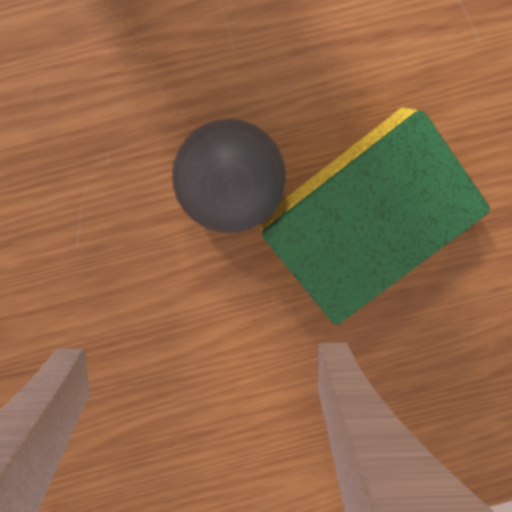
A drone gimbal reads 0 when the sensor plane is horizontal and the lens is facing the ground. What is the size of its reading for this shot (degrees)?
17°
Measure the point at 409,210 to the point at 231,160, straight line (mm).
98 mm
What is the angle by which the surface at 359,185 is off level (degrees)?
0°
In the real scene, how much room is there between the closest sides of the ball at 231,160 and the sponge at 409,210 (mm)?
4 mm
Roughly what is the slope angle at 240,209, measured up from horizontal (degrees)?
26°
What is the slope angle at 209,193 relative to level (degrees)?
22°
